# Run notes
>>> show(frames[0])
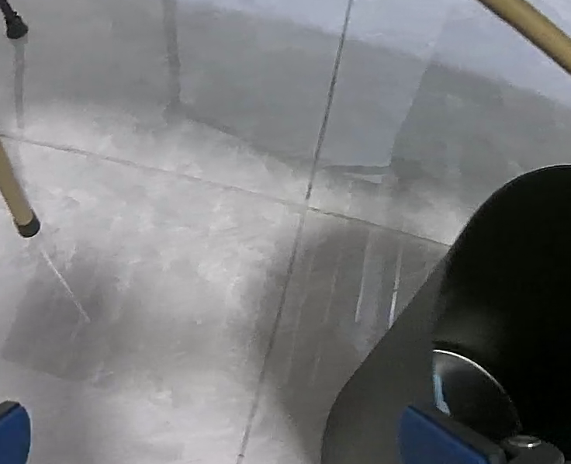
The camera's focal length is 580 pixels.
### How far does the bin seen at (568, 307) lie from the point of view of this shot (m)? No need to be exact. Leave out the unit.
0.38

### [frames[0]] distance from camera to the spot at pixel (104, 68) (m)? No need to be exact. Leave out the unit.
0.63

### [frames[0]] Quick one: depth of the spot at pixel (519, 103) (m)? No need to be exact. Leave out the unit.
0.68

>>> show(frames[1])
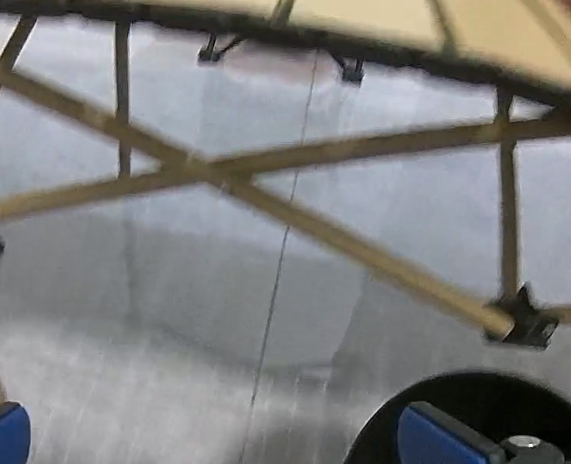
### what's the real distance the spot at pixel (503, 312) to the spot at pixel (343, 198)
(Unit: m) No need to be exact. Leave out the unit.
0.59

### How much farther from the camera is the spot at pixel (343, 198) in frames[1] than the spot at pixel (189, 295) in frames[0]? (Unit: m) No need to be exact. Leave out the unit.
0.41

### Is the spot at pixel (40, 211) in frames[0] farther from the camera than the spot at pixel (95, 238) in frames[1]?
no

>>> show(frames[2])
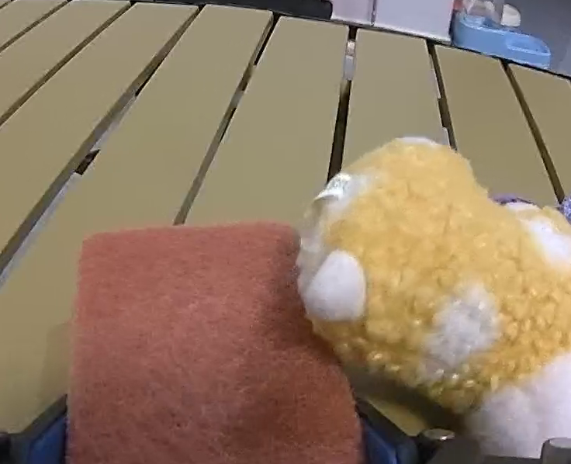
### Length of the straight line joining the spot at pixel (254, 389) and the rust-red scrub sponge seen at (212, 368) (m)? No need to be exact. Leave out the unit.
0.01

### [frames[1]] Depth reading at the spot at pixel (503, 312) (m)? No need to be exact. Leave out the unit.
0.35

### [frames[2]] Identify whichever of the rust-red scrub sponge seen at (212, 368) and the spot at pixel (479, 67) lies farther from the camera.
spot at pixel (479, 67)

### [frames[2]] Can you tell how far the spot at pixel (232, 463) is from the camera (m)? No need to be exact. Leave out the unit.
0.11

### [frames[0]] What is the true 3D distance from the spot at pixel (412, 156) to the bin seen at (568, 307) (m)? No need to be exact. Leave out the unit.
0.28

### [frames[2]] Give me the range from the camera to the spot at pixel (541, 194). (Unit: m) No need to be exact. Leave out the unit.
0.28

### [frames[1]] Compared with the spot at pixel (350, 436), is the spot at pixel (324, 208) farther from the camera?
yes

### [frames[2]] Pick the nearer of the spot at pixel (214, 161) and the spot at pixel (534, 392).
spot at pixel (534, 392)

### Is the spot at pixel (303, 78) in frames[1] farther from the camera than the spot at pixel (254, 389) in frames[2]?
yes

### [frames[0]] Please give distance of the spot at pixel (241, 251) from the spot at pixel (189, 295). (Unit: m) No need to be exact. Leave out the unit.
0.07

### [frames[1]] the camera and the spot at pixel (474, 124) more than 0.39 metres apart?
no

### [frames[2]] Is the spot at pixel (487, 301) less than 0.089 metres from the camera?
no

